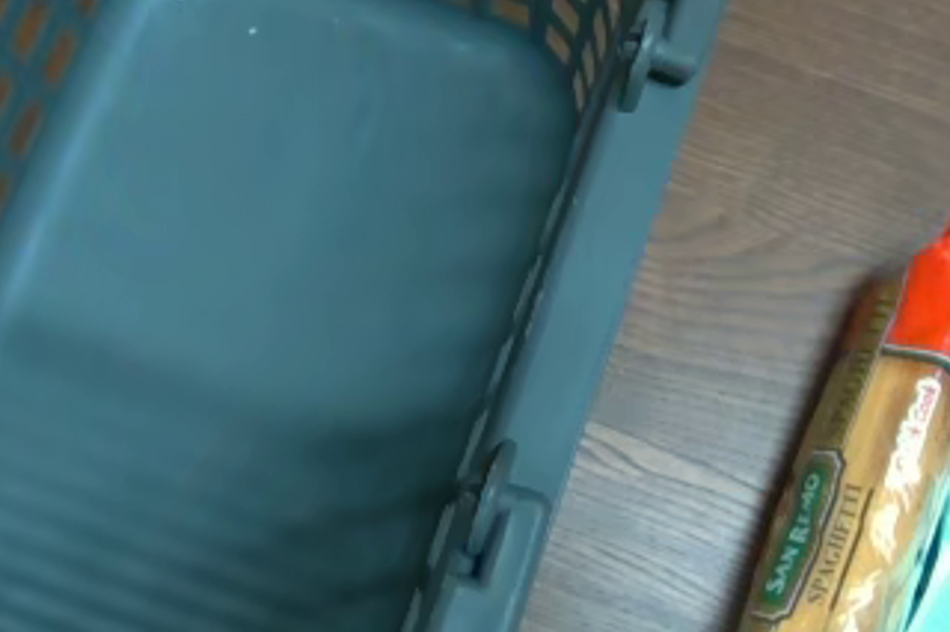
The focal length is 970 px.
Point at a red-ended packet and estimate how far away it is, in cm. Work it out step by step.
Pixel: (841, 574)
Opposite edges: (760, 540), (905, 591)
Size in pixels = √((905 - 760)² + (591 - 540)²) = 154 px
Real size ≈ 6.4 cm
Depth = focal length · real size / size in pixels = 970 · 6.4 / 154 = 40.3 cm
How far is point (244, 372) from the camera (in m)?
0.43
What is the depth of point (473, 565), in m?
0.18
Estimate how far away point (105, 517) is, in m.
0.42
